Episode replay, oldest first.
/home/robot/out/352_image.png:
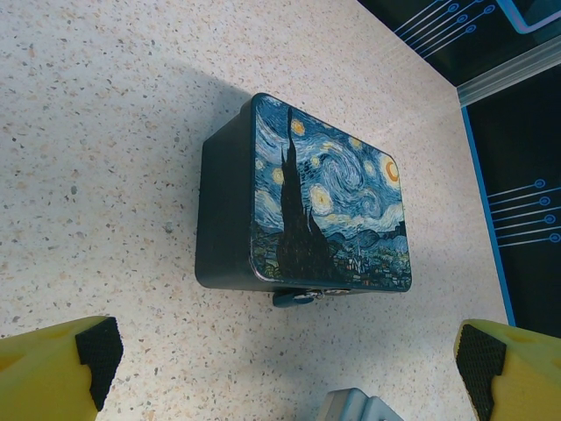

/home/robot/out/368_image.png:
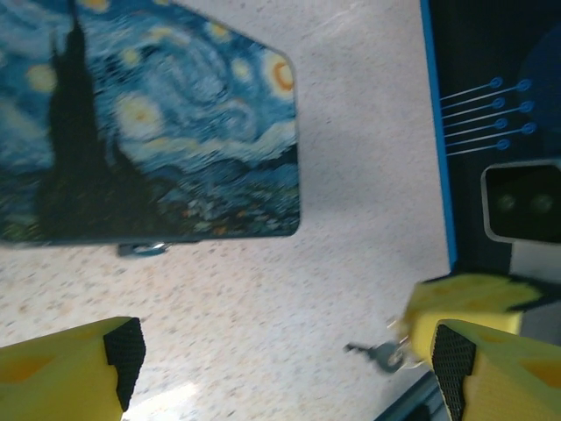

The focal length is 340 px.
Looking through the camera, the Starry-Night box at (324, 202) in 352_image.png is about 9.7 inches away.
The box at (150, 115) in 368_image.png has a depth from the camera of 6.6 inches.
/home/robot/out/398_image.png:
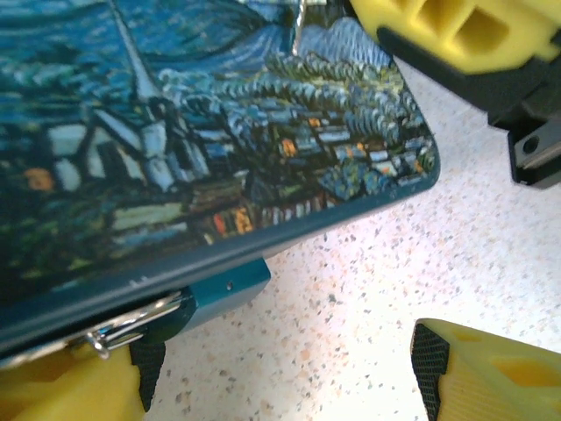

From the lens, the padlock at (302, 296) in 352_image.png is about 10.5 inches away.
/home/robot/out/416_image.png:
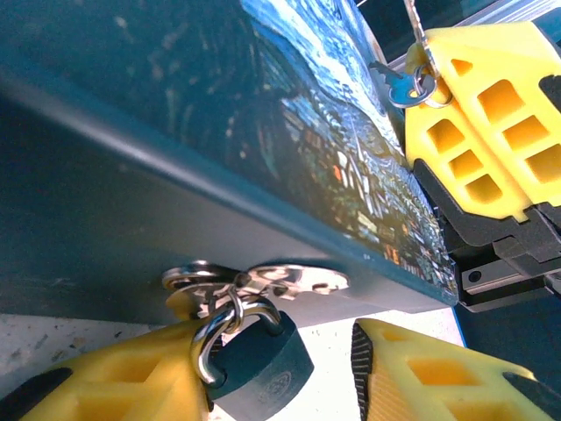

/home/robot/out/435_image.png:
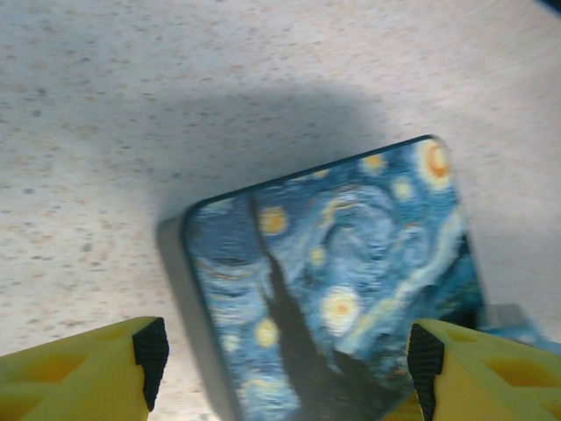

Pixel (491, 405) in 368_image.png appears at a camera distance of 2.7 inches.
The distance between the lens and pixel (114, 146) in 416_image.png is 1.2 inches.
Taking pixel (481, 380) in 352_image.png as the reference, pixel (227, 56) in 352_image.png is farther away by 9.6 inches.
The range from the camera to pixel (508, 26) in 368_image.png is 23.0 inches.
